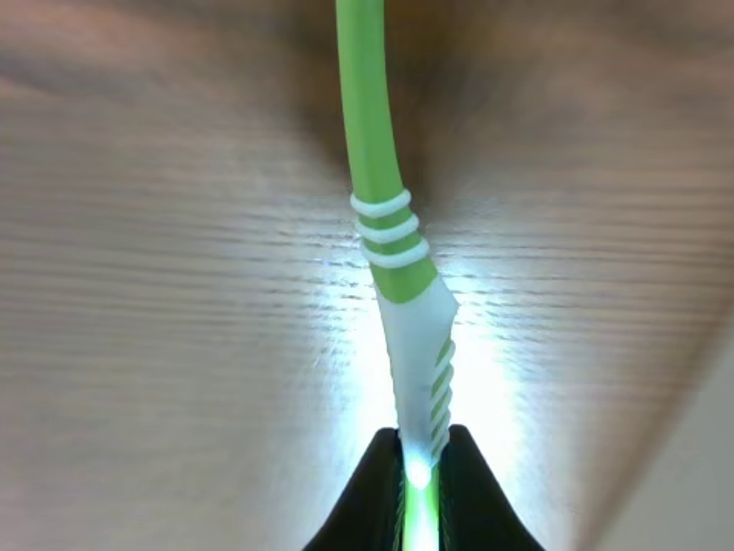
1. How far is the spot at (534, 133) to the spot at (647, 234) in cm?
4.0 cm
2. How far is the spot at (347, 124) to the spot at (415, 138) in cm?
1.6 cm
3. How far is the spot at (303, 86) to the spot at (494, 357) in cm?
8.6 cm
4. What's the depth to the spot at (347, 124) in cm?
10.8 cm
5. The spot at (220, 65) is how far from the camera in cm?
11.0 cm
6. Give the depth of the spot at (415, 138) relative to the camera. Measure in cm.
11.4 cm
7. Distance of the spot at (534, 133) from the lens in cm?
11.1 cm
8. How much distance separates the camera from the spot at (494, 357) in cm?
13.8 cm
